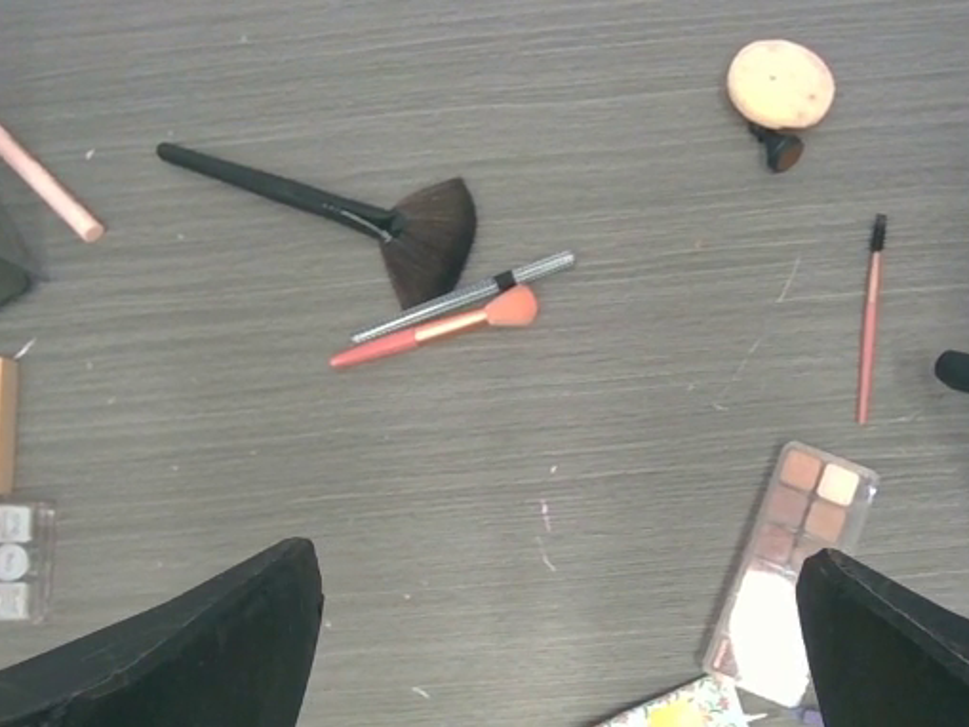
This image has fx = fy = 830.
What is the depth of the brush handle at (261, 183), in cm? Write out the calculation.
Actual span: about 14.7 cm
Opposite edges: (156, 149), (394, 228)
Apparent span = sqrt((394 - 156)^2 + (228 - 149)^2) = 251 px
Depth = focal length * actual span / apparent span = 830 * 14.7 / 251 = 48.6 cm
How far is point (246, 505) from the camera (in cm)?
44.8
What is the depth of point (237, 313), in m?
0.460
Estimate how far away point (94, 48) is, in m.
0.481
